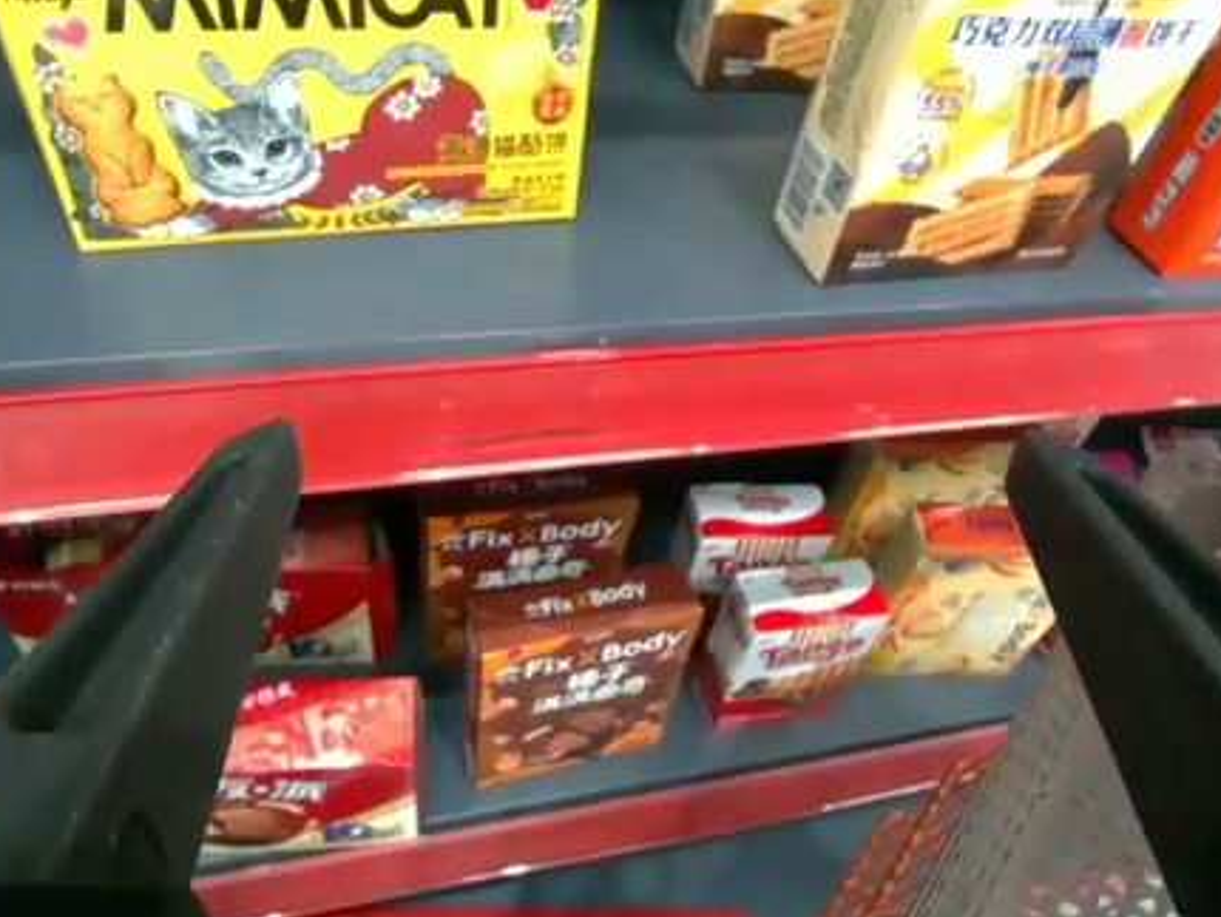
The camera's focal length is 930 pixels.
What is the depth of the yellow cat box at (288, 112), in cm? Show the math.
Real size ≈ 18.5 cm
Edges: (26, 112), (589, 112)
Size in the image = 589 - 26 = 563 px
Distance from the camera = focal length · real size / size in the image = 930 · 18.5 / 563 = 30.6 cm
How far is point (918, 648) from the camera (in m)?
0.824
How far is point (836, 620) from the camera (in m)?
0.714
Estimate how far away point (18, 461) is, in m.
0.283
